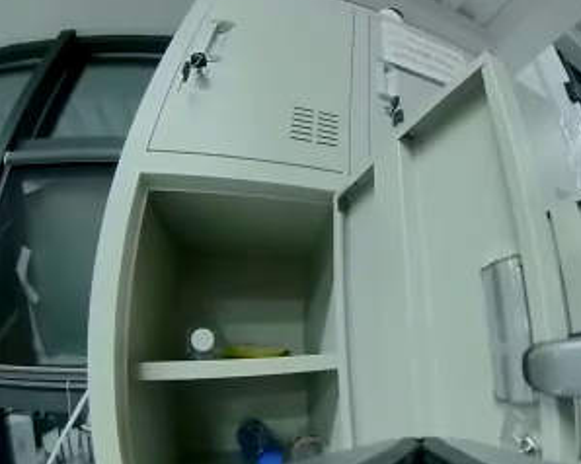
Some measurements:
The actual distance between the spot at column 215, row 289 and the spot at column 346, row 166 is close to 17.8 inches.
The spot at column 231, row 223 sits 20.1 inches from the camera.
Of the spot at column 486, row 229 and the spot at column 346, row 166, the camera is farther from the spot at column 346, row 166.
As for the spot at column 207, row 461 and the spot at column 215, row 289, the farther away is the spot at column 215, row 289.
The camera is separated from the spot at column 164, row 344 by 19.7 inches.
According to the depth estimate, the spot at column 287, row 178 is 15.2 inches from the camera.
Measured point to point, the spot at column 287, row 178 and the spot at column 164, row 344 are 13.7 inches apart.
